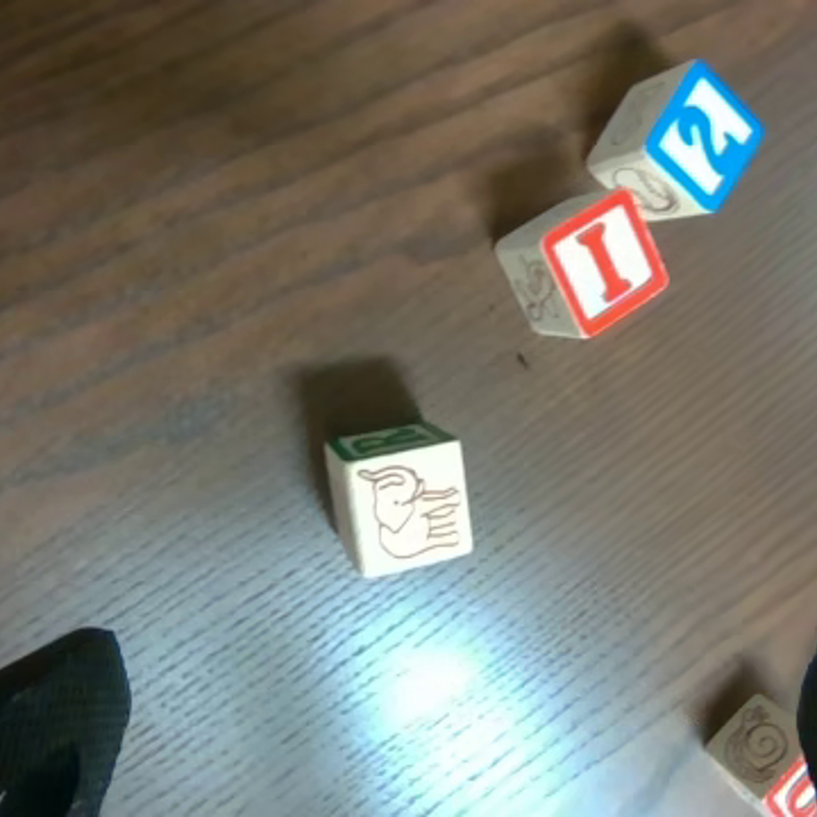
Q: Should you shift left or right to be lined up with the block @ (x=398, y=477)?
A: left
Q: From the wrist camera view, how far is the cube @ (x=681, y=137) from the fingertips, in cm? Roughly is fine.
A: 16 centimeters
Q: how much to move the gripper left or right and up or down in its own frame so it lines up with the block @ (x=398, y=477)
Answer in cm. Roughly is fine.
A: 1 centimeter to the left and 2 centimeters down
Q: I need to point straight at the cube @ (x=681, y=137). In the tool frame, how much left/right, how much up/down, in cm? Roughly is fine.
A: 6 centimeters right / 5 centimeters up
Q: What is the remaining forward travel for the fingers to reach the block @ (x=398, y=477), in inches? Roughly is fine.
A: 3 inches
